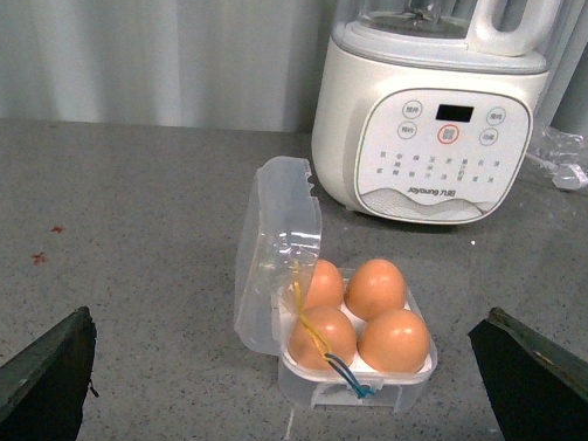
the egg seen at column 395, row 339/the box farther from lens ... the egg
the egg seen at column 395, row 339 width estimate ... 4 centimeters
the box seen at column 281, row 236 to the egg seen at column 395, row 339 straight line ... 11 centimeters
